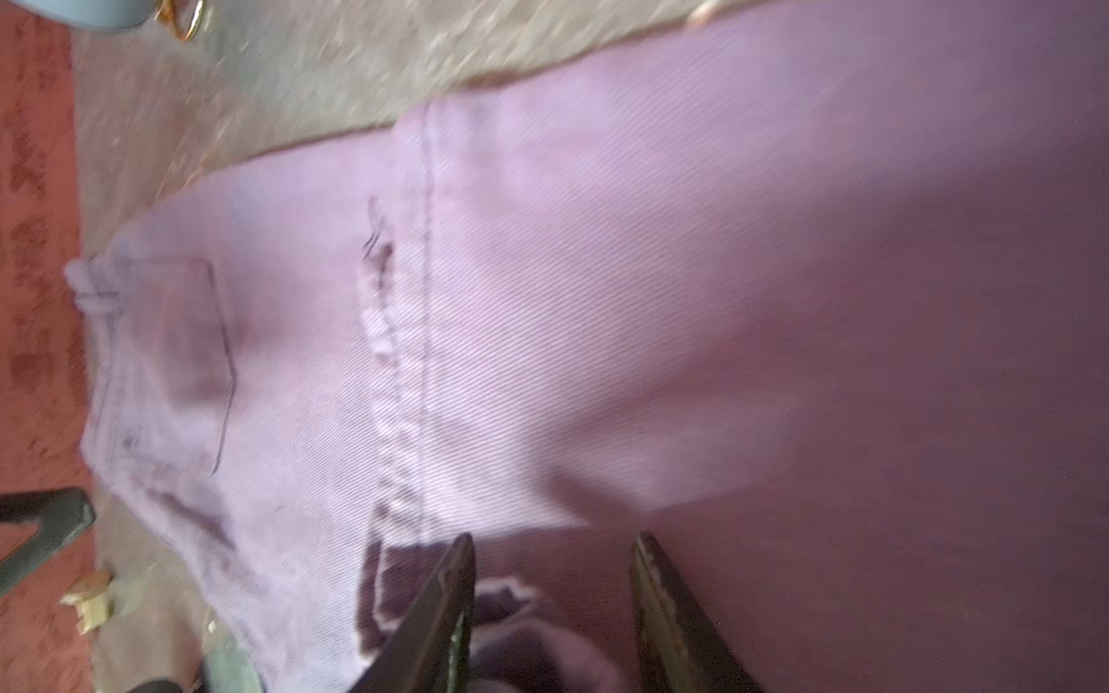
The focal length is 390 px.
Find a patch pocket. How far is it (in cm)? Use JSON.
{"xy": [163, 424], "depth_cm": 25.7}
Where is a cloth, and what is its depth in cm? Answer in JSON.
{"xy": [702, 290], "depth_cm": 9.2}
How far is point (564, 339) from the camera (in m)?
0.105
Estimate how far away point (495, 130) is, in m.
0.115
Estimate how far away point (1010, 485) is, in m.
0.069
